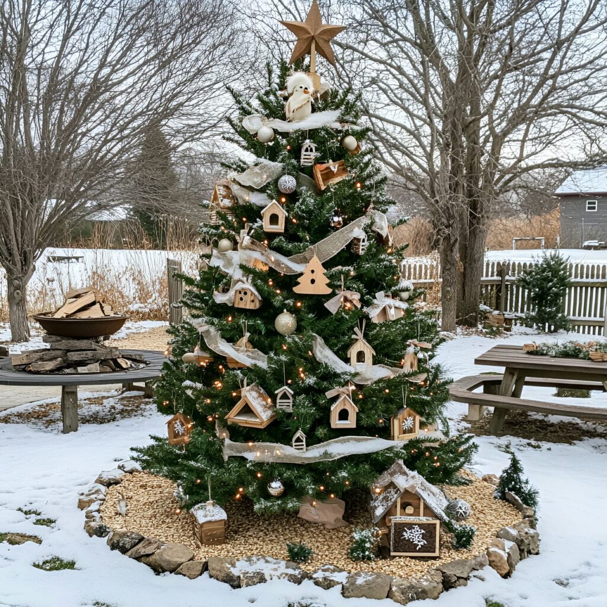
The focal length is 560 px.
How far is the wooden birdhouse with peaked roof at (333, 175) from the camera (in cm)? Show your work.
Endpoints: (314, 179), (345, 165)
True size: about 20.8 cm
Size in the image = sqrt((345 - 314)^2 + (179 - 165)^2) = 34 px
Depth = focal length * true size / size in the image = 560 * 20.8 / 34 = 342.6 cm
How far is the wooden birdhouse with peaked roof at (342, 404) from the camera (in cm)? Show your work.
Endpoints: (349, 383), (349, 428)
True size: about 25.2 cm
Size in the image = 428 - 383 = 45 px
Depth = focal length * true size / size in the image = 560 * 25.2 / 45 = 313.6 cm
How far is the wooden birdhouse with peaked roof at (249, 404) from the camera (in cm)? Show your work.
Endpoints: (226, 416), (275, 416)
True size: about 27.8 cm
Size in the image = 275 - 226 = 49 px
Depth = focal length * true size / size in the image = 560 * 27.8 / 49 = 317.7 cm
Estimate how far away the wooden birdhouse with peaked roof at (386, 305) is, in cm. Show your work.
Endpoints: (373, 299), (403, 314)
True size: about 20.1 cm
Size in the image = sqrt((403 - 373)^2 + (314 - 299)^2) = 34 px
Depth = focal length * true size / size in the image = 560 * 20.1 / 34 = 331.1 cm
